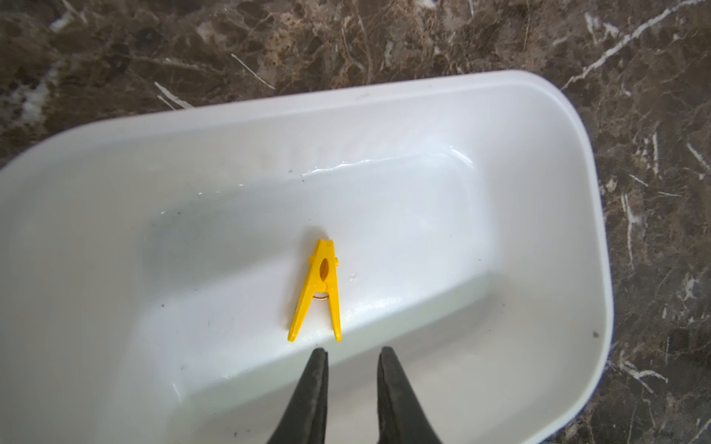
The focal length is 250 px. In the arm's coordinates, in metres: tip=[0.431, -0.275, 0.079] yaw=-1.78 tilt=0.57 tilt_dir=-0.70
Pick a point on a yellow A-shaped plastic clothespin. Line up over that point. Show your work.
Yellow A-shaped plastic clothespin: pixel (319, 281)
Going straight down, the gripper lands at: (324, 313)
Offset right in the image ≈ -0.005 m
Offset up in the image ≈ 0.020 m
Image right, in the arm's axes = (cos(yaw), sin(yaw)) = (cos(-1.78), sin(-1.78)) = (-0.208, -0.978)
Image up, in the arm's axes = (-sin(yaw), cos(yaw)) = (0.978, -0.208)
Move = offset right * image right + offset up * image up = -0.005 * (-0.208, -0.978) + 0.020 * (0.978, -0.208) = (0.021, 0.001) m
New position = tip + move = (0.431, -0.275) + (0.021, 0.001) = (0.452, -0.274) m
Length of the move = sqrt(0.021^2 + 0.001^2) = 0.021 m
Lined up already (within 0.02 m)? 0.021 >= 0.02, so no
